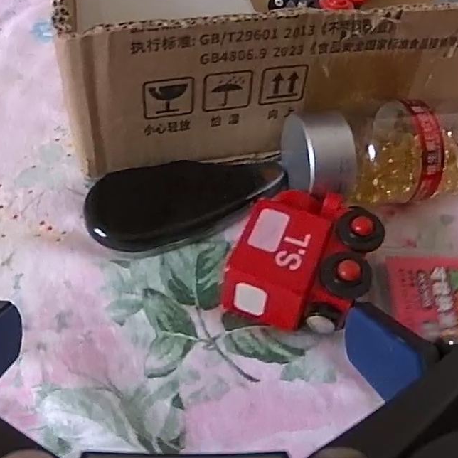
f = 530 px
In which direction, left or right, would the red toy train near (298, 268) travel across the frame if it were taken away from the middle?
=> Right.
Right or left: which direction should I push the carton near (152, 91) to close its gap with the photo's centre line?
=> Right.
